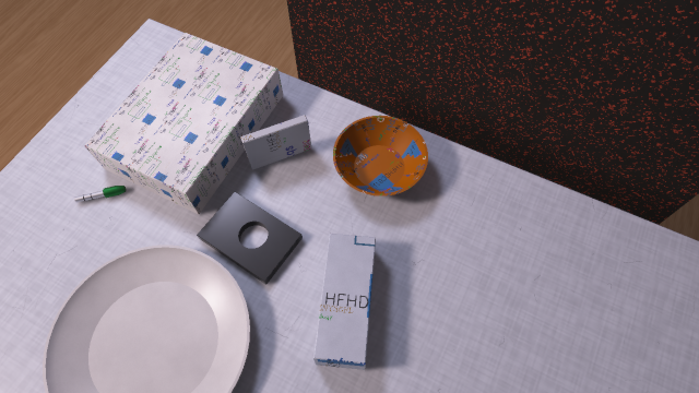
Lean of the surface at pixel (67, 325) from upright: 61 deg
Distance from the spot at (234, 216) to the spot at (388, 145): 17.7 cm
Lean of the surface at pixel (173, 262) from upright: 64 deg
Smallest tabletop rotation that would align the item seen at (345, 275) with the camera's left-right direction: 84 deg
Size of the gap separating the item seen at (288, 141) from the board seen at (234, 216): 3.3 cm
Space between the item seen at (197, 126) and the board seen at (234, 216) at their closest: 1.8 cm
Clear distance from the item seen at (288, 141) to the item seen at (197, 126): 1.4 cm
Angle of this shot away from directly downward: 28 deg
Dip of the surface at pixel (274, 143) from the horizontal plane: 90 deg
